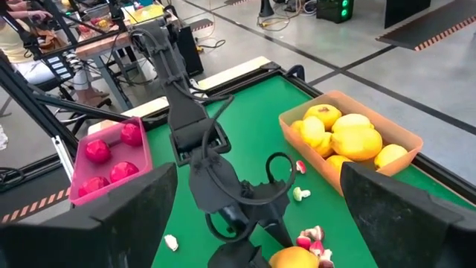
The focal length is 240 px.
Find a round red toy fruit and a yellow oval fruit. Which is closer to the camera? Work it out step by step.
Round red toy fruit: pixel (124, 168), depth ≈ 59.8 cm
Yellow oval fruit: pixel (392, 152), depth ≈ 48.1 cm
Compare the depths: 48.1 < 59.8
Closer to the camera: yellow oval fruit
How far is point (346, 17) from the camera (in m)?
3.391
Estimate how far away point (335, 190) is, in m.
0.499
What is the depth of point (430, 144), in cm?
159.2
